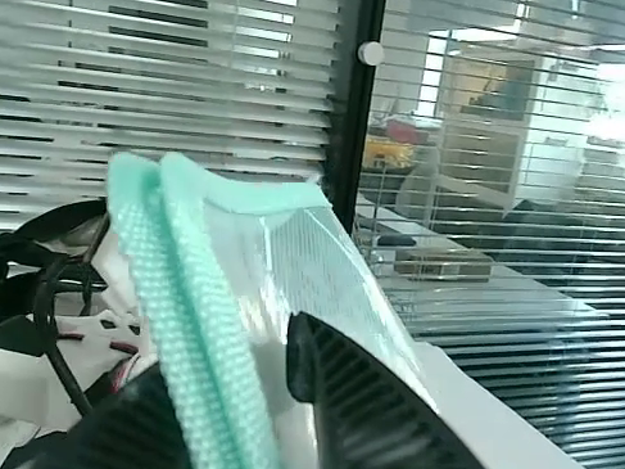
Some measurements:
- the point at (449,247) depth: 1.019 meters.
- the point at (516,41) depth from viewpoint: 0.962 meters.
- the point at (601,409) distance to camera: 1.258 meters.
- range to the point at (483,120): 0.978 meters.
- dist the point at (449,247) to the point at (551,258): 0.228 meters.
- the point at (535,132) range from camera: 1.023 meters.
- the point at (551,258) distance from lens: 1.107 meters.
- real distance the point at (483,120) to the point at (516,41): 0.135 meters.
